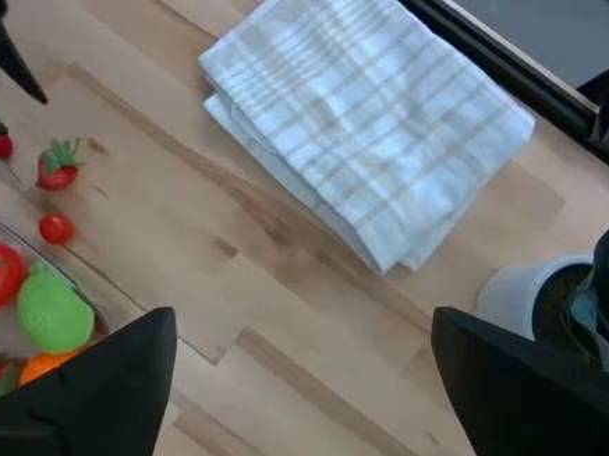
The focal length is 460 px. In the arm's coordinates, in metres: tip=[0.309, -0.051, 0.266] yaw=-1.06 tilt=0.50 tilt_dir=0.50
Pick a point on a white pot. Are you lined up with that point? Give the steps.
White pot: at (506, 299)
Going straight down, the gripper lands at: (284, 316)
Gap right in the picture ≈ 0.172 m
Gap up in the picture ≈ 0.014 m
Picture right, in the arm's axes = (cos(yaw), sin(yaw)) = (cos(-1.06), sin(-1.06)) = (0.489, -0.872)
Picture up, in the arm's axes = (-sin(yaw), cos(yaw)) = (0.872, 0.489)
Move = gap right × picture right + gap up × picture up = 0.172 × (0.489, -0.872) + 0.014 × (0.872, 0.489) = (0.096, -0.143) m
New position = tip + move = (0.309, -0.051) + (0.096, -0.143) = (0.405, -0.194) m
Length of the move = √(0.096² + (-0.143)²) = 0.172 m
Lined up (within 0.02 m)? 0.172 ≥ 0.02, so no
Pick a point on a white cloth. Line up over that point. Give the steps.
White cloth: at (376, 123)
Going straight down, the gripper lands at: (284, 316)
Gap right in the picture ≈ 0.079 m
Gap up in the picture ≈ 0.163 m
Picture right, in the arm's axes = (cos(yaw), sin(yaw)) = (cos(-1.06), sin(-1.06)) = (0.489, -0.872)
Picture up, in the arm's axes = (-sin(yaw), cos(yaw)) = (0.872, 0.489)
Move = gap right × picture right + gap up × picture up = 0.079 × (0.489, -0.872) + 0.163 × (0.872, 0.489) = (0.181, 0.011) m
New position = tip + move = (0.309, -0.051) + (0.181, 0.011) = (0.490, -0.040) m
Length of the move = √(0.181² + 0.011²) = 0.181 m
Lined up before moving (within 0.02 m)? 0.181 ≥ 0.02, so no
